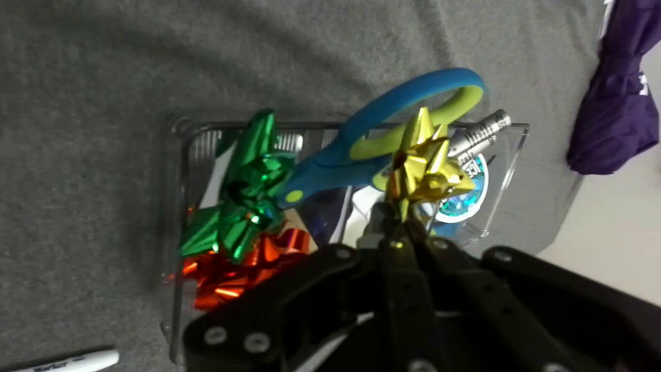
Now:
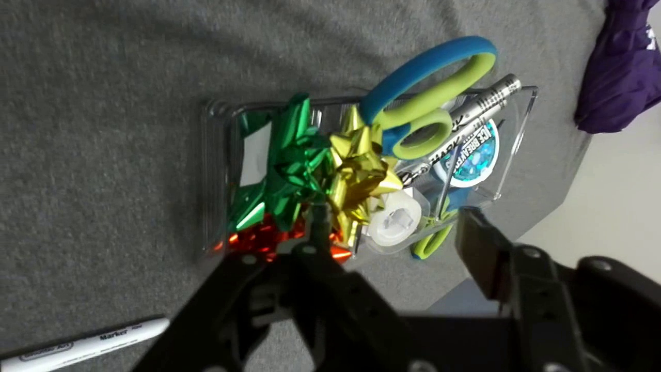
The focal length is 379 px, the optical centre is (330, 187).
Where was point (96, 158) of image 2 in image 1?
[45, 171]
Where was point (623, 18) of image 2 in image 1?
[616, 63]
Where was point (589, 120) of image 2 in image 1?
[581, 161]
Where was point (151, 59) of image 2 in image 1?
[114, 69]
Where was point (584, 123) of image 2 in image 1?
[576, 163]
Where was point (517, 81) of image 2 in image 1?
[507, 118]
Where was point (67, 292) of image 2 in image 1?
[0, 317]
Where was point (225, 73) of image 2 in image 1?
[198, 90]
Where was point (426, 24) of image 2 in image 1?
[418, 55]
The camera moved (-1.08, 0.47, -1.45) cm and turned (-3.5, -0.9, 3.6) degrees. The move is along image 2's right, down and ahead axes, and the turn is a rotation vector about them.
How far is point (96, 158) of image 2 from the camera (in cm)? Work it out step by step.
In image 1: (45, 171)
Lens distortion: small
With the camera's turn undone = (45, 171) rotated by (3.5, 0.9, -3.6) degrees = (52, 166)
Disparity in x = 52 − 96 = -44 px
Pixels from centre = 52 − 330 = -278 px
Depth = (focal length × move right − pixels from centre × move ahead) / disparity = (379 × (-1.08) − (-278) × (-1.45)) / (-44) = (-409.32 − 403.1) / (-44) = -812.42 / (-44) = 18.5 cm
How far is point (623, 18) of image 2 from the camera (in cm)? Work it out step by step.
In image 1: (616, 63)
Lens distortion: small
With the camera's turn undone = (616, 63) rotated by (3.5, 0.9, -3.6) degrees = (623, 16)
Disparity in y = 16 − 18 = -2 px, too small to triangulate
Depth by eye ≈ 52.8 cm
